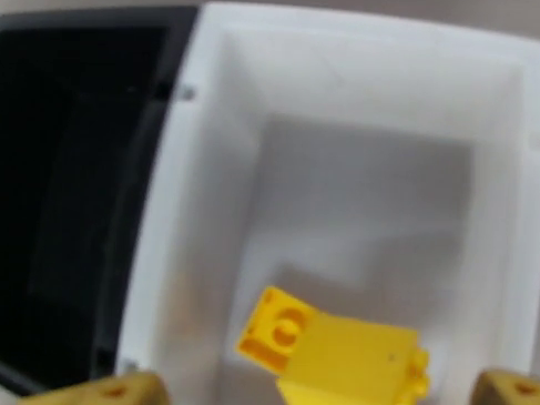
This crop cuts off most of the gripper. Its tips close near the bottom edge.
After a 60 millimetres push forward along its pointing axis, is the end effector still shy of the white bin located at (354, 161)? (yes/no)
Yes.
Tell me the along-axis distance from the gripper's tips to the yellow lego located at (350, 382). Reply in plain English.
In the pointing direction, the distance still to close between the jaws and the yellow lego located at (350, 382) is 1.3 inches.
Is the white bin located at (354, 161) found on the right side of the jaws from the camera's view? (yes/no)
Yes.
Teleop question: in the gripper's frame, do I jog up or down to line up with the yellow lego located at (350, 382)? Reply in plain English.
For pointing at the yellow lego located at (350, 382), the required vertical shift in gripper coordinates is down.
